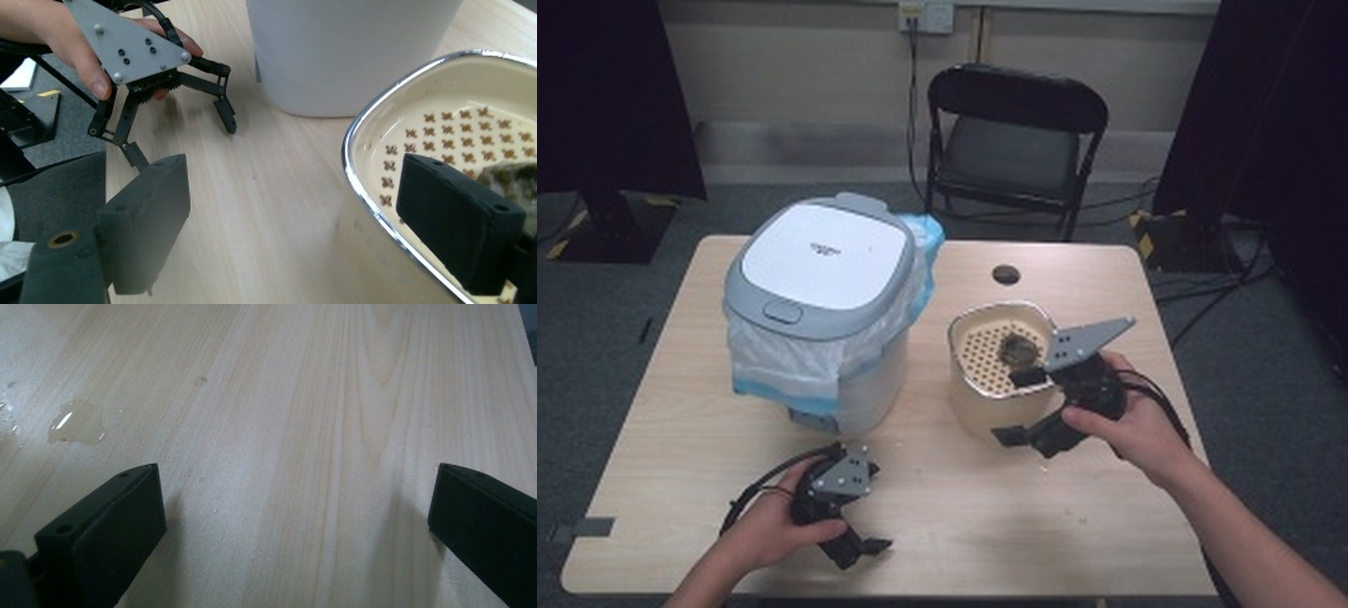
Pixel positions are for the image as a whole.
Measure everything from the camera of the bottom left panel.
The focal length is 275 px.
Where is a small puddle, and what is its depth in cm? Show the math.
Pixel: (78, 422)
Endpoints: (53, 419), (102, 423)
Size in pixels = √((102 − 53)² + (423 − 419)²) = 49 px
Real size ≈ 2.1 cm
Distance = focal length × real size / size in pixels = 275 × 2.1 / 49 = 11.8 cm
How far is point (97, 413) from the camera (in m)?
0.116
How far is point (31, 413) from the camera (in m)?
0.116
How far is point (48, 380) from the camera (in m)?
0.125
